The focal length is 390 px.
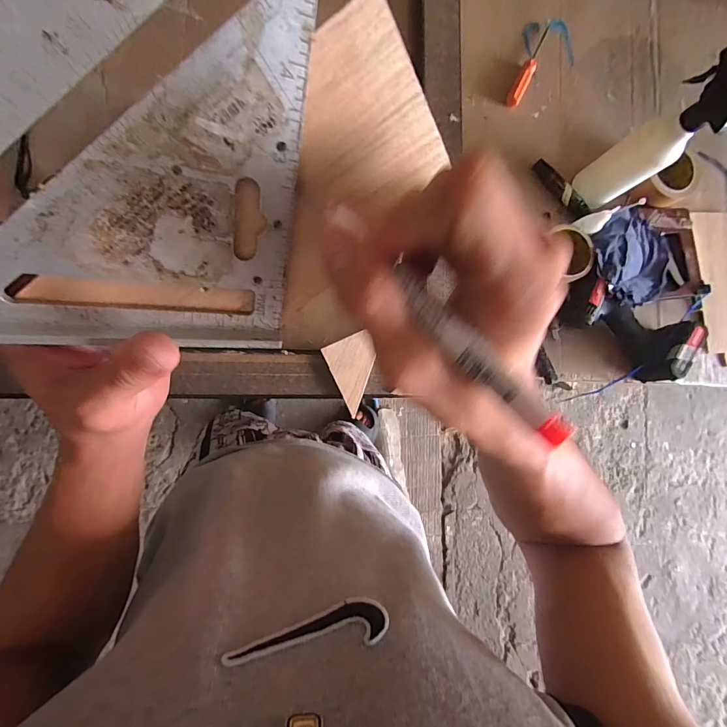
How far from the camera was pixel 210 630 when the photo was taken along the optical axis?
0.19 metres

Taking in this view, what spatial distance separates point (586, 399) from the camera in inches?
60.00

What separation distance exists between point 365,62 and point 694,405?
2015mm

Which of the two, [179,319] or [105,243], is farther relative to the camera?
[179,319]

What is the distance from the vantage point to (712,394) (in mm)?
1605

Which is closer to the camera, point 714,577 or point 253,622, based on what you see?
point 253,622

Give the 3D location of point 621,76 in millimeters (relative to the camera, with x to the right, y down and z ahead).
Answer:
(479, -532, 717)

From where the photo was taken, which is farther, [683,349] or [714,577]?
[714,577]

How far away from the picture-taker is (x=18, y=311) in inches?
5.68

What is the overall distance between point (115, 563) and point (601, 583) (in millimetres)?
324

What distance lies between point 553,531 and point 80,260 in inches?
11.87

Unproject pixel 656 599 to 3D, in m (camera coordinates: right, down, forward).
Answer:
(1.136, 0.916, 1.499)

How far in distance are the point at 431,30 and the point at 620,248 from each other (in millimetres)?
459

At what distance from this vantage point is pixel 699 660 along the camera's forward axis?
1.50m

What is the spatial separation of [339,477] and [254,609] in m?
0.18

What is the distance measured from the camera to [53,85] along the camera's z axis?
11.2cm

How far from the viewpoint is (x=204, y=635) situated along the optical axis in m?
0.18

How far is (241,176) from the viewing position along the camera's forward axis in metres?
0.14

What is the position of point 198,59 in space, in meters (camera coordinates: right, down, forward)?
(-0.051, -0.094, 0.119)

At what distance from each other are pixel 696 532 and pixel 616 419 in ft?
1.83

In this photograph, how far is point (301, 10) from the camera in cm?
11.9

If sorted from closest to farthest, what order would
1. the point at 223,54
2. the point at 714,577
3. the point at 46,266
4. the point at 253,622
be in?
the point at 223,54
the point at 46,266
the point at 253,622
the point at 714,577

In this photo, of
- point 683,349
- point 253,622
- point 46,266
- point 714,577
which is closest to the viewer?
point 46,266
